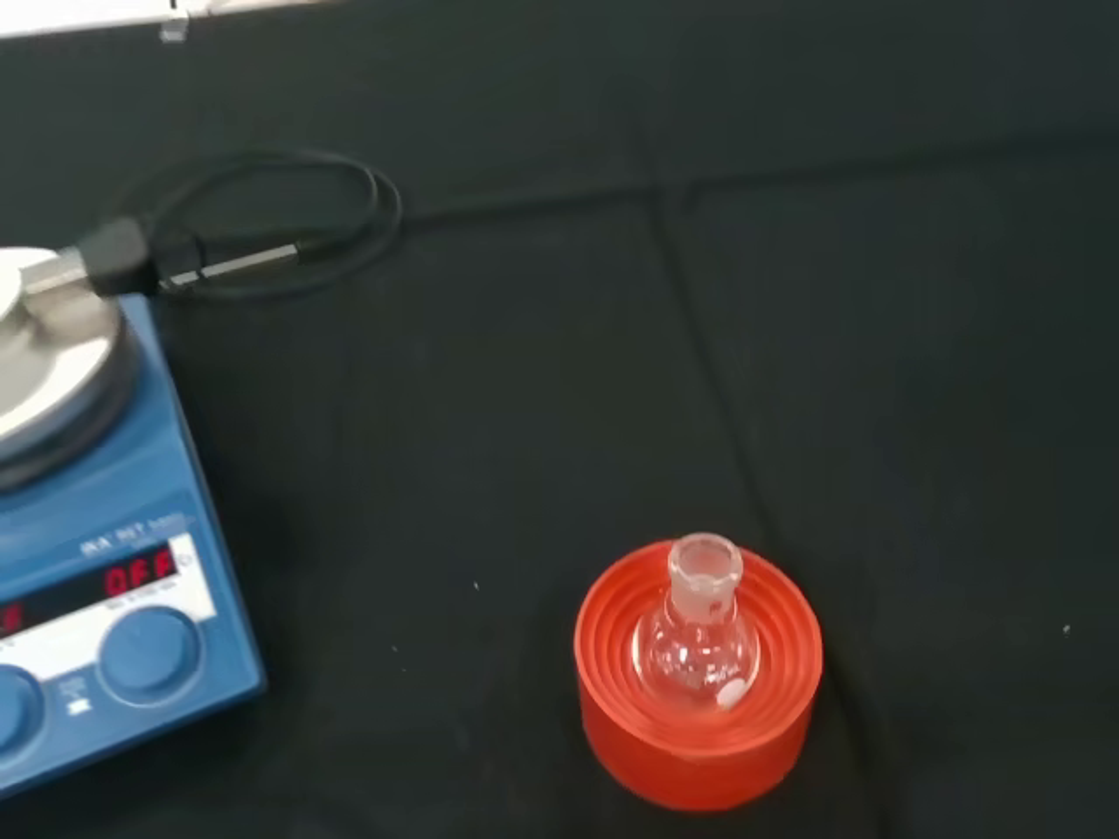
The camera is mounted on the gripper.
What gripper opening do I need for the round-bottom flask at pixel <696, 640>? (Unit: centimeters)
About 4.1 centimeters

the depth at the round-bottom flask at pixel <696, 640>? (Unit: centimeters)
About 40.1 centimeters

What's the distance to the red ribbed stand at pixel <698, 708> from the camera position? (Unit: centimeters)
About 40.6 centimeters

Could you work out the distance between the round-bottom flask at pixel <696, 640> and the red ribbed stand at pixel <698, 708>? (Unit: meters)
About 0.027 meters

